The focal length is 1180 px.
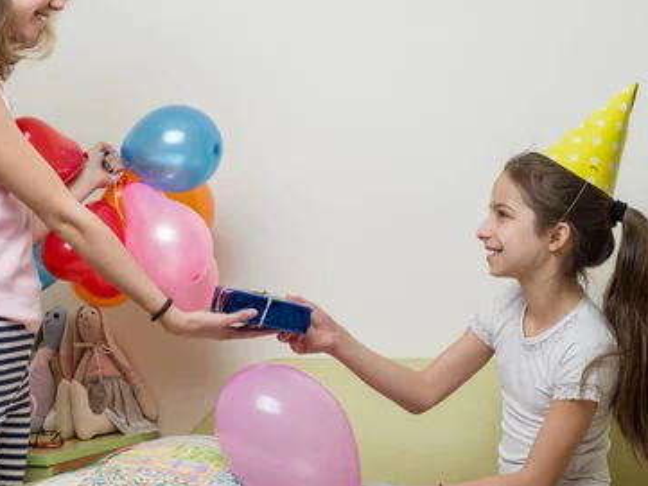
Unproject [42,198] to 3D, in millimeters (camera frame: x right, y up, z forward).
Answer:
(-392, 62, 1632)

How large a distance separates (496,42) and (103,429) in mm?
1040

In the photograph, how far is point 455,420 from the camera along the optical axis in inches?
87.8

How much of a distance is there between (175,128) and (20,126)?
0.25m

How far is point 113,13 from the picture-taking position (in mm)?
2482

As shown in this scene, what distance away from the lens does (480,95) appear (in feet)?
7.43

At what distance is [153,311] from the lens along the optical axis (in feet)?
5.59

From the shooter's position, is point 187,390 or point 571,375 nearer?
point 571,375

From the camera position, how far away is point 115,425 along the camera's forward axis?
226cm

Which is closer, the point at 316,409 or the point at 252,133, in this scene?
the point at 316,409

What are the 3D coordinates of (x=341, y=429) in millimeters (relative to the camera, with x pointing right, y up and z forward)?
(25, -267, 1700)

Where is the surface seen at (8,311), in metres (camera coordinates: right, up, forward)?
(-0.44, -0.10, 1.65)

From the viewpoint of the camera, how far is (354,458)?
67.1 inches

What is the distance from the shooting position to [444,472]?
2216 millimetres

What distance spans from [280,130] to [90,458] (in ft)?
2.43

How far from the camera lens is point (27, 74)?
99.3 inches

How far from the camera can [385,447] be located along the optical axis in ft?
7.37

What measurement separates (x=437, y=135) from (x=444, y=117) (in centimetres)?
4

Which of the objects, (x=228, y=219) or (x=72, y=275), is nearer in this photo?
(x=72, y=275)

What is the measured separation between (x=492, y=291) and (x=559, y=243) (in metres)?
0.38

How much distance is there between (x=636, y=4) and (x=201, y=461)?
3.78 feet
